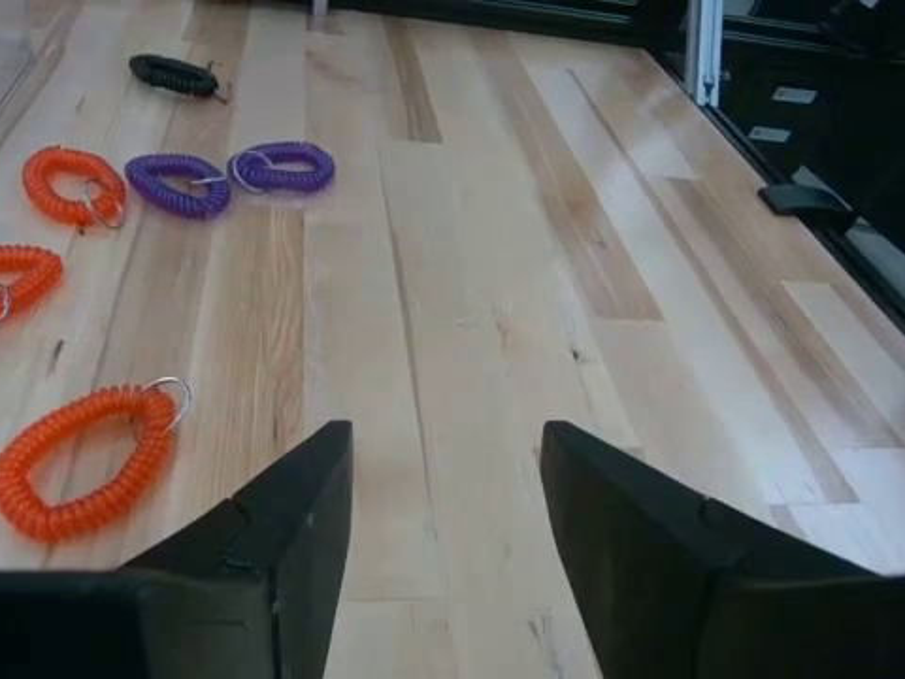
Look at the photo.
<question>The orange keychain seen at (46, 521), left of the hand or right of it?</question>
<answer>left</answer>
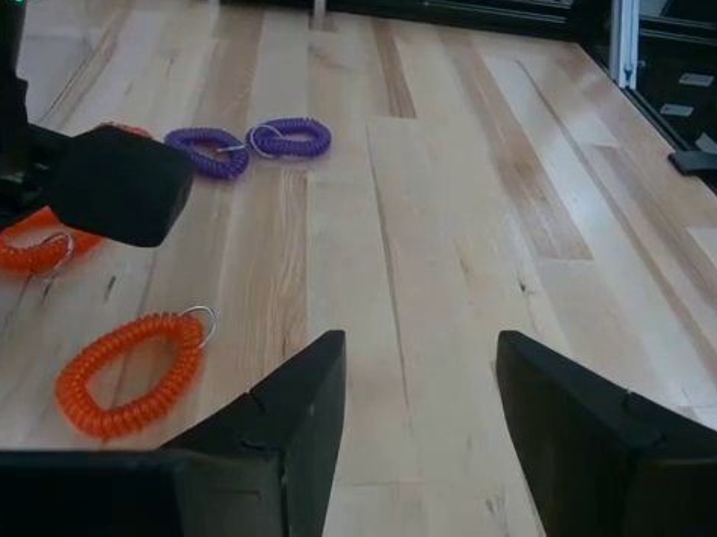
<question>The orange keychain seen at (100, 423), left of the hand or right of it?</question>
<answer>left</answer>
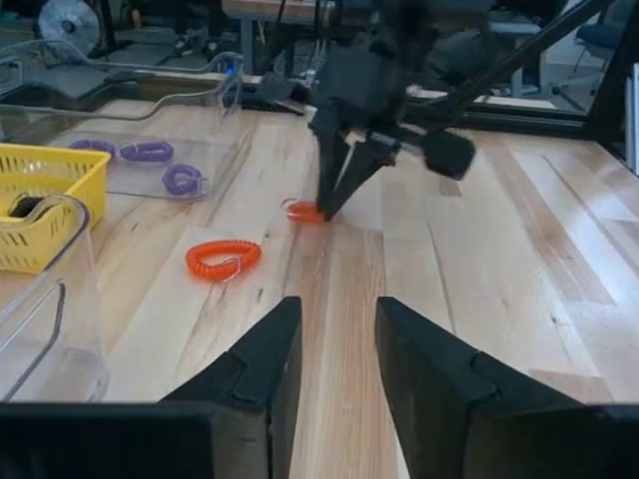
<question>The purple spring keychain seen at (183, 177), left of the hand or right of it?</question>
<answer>left</answer>
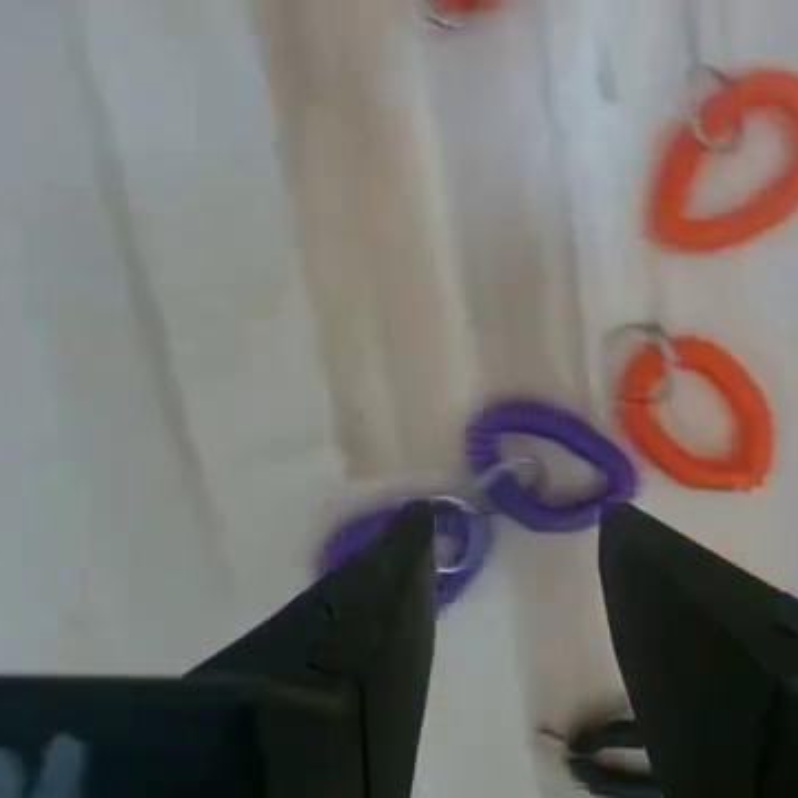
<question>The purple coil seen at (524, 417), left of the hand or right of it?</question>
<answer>right</answer>
